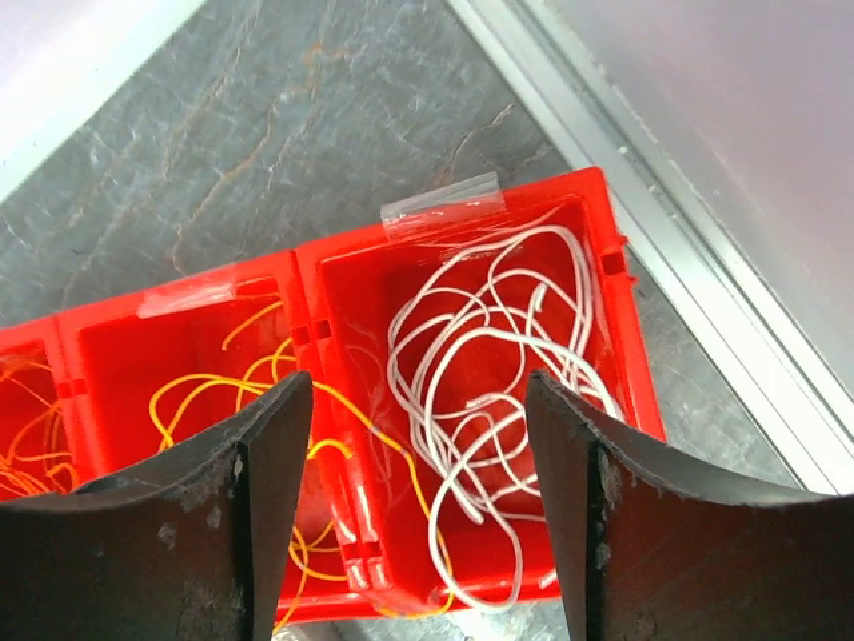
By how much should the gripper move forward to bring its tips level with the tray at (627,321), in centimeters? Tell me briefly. The along-axis distance from the fingertips to the tray at (627,321) works out to 3.4 cm.
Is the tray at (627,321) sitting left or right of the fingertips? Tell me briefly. To reach the tray at (627,321), the hand has to go right.
